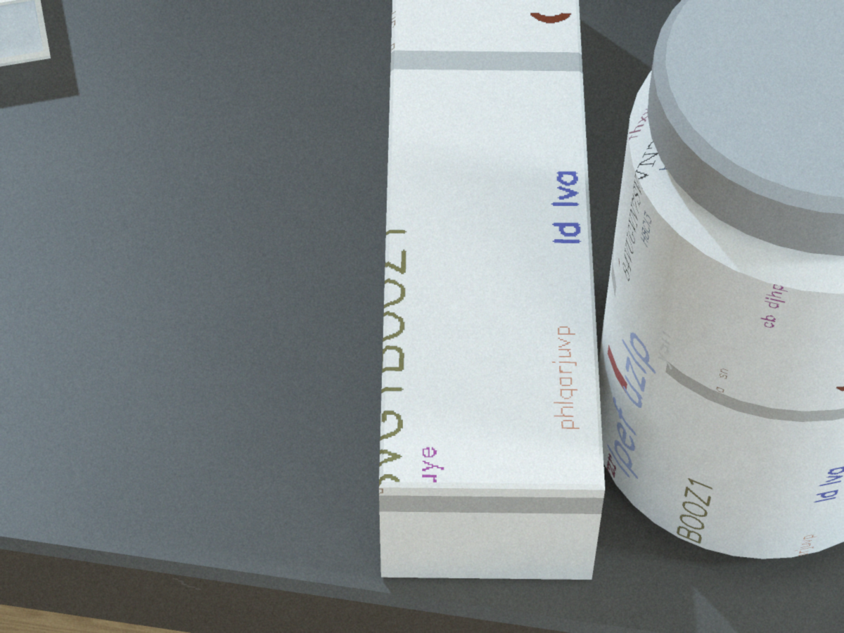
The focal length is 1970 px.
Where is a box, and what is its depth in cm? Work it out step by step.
Pixel: (489, 297)
Edges: (385, 289), (593, 289)
Apparent size = 593 - 385 = 208 px
Physical size: about 4.5 cm
Depth = focal length * physical size / apparent size = 1970 * 4.5 / 208 = 42.6 cm
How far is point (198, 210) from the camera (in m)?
0.48
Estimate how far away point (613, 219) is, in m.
0.48
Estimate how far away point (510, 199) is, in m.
0.44
